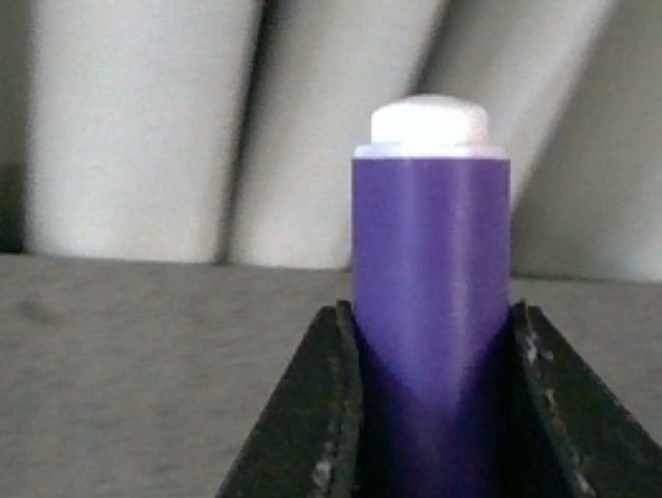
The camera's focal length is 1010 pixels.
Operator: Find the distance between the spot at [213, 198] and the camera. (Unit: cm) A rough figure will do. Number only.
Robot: 38
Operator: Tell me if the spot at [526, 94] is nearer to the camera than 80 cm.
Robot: Yep
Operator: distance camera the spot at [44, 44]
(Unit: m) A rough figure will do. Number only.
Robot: 0.33
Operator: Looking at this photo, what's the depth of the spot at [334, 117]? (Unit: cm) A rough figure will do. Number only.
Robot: 35
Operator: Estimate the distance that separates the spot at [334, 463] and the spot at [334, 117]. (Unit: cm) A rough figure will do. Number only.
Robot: 28
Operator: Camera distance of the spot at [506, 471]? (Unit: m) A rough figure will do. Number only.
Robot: 0.09
